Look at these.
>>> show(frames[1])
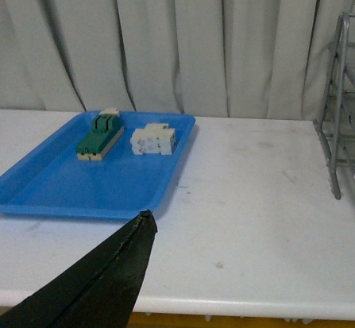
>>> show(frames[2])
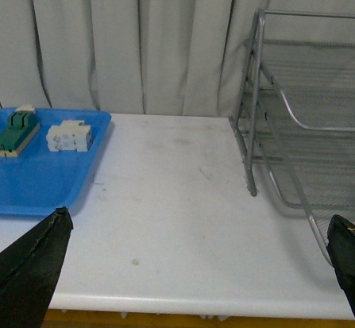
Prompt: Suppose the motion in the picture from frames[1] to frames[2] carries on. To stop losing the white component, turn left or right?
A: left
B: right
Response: A

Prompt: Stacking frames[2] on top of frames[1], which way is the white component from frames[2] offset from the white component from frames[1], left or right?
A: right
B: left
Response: B

